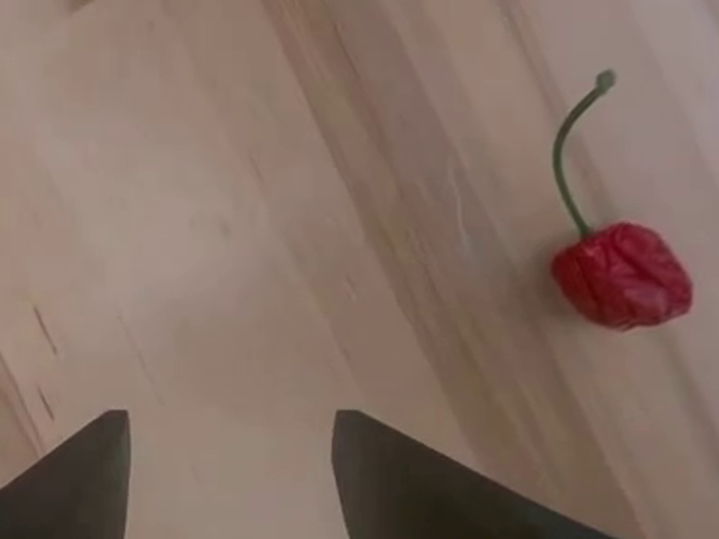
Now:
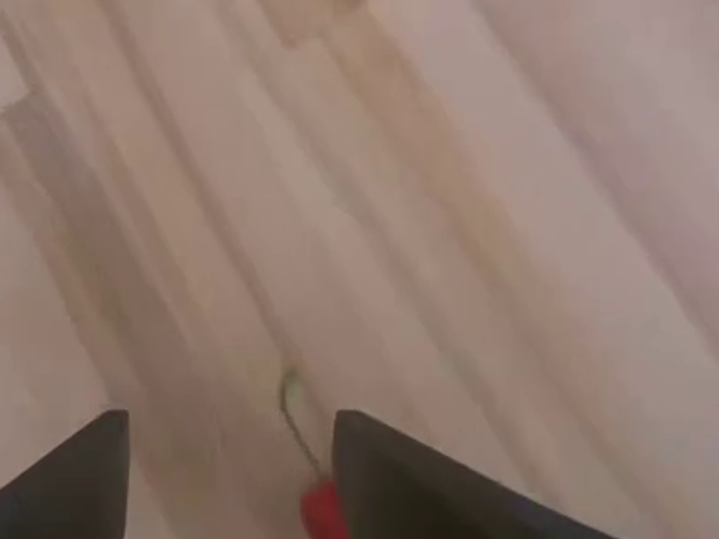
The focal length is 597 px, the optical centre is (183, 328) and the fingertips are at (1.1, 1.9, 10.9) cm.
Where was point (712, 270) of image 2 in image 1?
out of view
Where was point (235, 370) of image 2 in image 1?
[491, 131]
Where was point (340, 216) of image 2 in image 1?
out of view
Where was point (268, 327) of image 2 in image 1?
[535, 79]
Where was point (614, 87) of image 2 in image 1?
out of view
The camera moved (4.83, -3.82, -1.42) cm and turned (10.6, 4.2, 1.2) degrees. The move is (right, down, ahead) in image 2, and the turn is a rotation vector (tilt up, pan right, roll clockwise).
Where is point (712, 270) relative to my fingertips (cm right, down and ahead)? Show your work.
Match in image 1: out of view, so can't triangulate
Estimated depth: about 15.3 cm
Right of the camera: about 13.8 cm
Down from the camera: about -1.5 cm
Offset = (right, down, depth) - fingertips = (13.8, -1.5, 15.3) - (1.1, 1.9, 10.9) = (12.7, -3.4, 4.4) cm
Is that point where the fingertips would close? no
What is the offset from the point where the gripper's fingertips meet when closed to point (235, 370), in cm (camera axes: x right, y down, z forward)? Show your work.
Match in image 1: (491, 131)
Lens distortion: small
With the camera's turn undone = (491, 131) rotated by (-10.6, -4.2, -1.2) degrees = (423, 247)
Parallax in x = 423 - 235 = 188 px
Pixels from centre = 423 - 183 = 240 px
Depth = (focal length * move right - pixels from centre * move ahead) / parallax = (597 * 4.83 - 240 * (-1.42)) / 188 = (2883.51 - (-340.8)) / 188 = 3224.31 / 188 = 17.2 cm
Right of the camera = (x - centre x) * depth / focal length = (235 - 183) * 17.2 / 597 = 1.5 cm
Down from the camera = (y - centre y) * depth / focal length = (370 - 328) * 17.2 / 597 = 1.2 cm
Offset = (right, down, depth) - fingertips = (1.5, 1.2, 17.2) - (1.1, 1.9, 10.9) = (0.4, -0.7, 6.3) cm
Is that point where the fingertips would close? no
